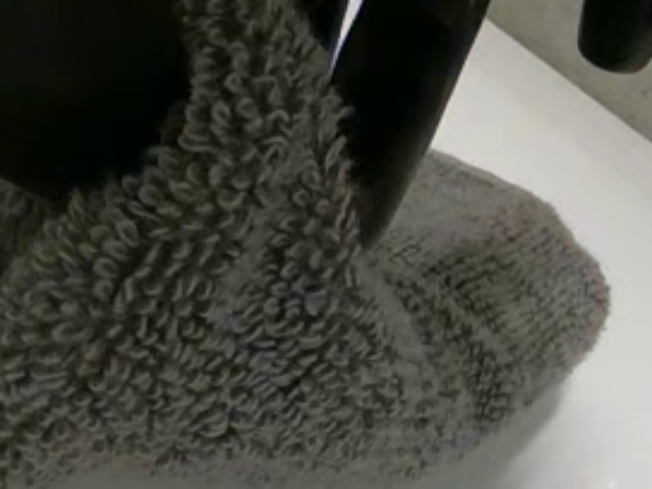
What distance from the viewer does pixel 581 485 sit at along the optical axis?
292mm

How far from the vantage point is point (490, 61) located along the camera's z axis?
0.63 m

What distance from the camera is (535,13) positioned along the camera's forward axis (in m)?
0.71

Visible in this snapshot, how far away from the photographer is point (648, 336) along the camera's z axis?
0.40 meters

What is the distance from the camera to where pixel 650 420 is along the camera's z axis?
0.34m

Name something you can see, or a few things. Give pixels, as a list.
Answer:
- towel [173, 320]

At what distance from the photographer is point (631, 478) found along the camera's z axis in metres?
0.30
